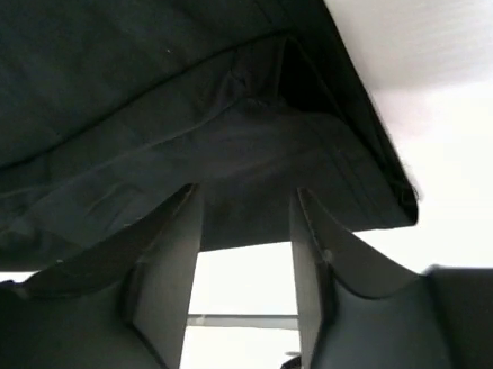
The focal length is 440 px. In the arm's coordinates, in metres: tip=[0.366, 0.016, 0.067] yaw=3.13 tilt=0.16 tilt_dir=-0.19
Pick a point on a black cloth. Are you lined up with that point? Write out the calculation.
Black cloth: pixel (122, 38)
Spot straight below the gripper: (267, 99)
Offset right in the image: about -0.061 m
Offset up in the image: about 0.018 m
Image right, in the arm's axes = (cos(yaw), sin(yaw)) = (cos(3.13), sin(3.13)) = (-1.000, 0.012)
Image up, in the arm's axes = (-sin(yaw), cos(yaw)) = (-0.012, -1.000)
Move = offset right * image right + offset up * image up = -0.061 * (-1.000, 0.012) + 0.018 * (-0.012, -1.000) = (0.061, -0.019) m
Target = tip + move = (0.366, 0.016) + (0.061, -0.019) = (0.427, -0.003) m
Length of the move = sqrt(0.061^2 + (-0.019)^2) = 0.064 m
Lined up (within 0.02 m)? 0.064 >= 0.02, so no
